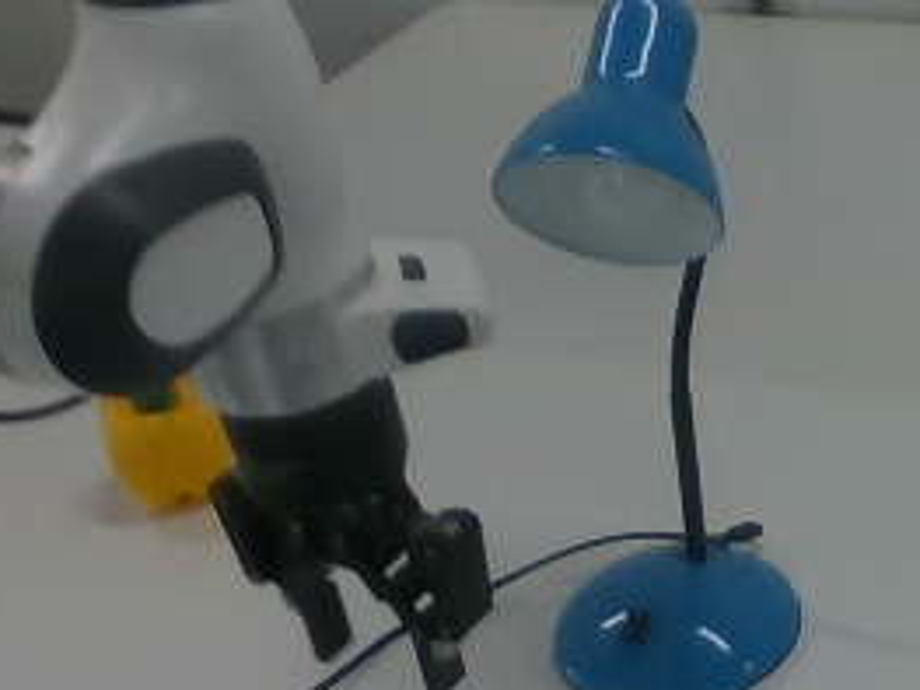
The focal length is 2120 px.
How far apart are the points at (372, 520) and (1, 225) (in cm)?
23.5
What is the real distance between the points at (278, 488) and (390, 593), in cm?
7.5
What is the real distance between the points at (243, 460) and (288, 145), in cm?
15.6
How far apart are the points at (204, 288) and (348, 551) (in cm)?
19.4
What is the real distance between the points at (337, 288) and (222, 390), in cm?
6.6
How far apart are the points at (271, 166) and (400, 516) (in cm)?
18.4
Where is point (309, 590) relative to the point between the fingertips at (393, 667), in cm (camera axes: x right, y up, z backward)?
-3.7, 3.8, 1.4
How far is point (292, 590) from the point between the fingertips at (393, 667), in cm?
6.1
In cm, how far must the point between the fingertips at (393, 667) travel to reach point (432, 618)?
6.6
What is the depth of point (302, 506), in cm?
91.4
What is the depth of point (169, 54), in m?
0.779
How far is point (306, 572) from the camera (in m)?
0.983
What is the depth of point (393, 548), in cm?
94.2
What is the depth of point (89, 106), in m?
0.770
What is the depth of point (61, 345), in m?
0.752
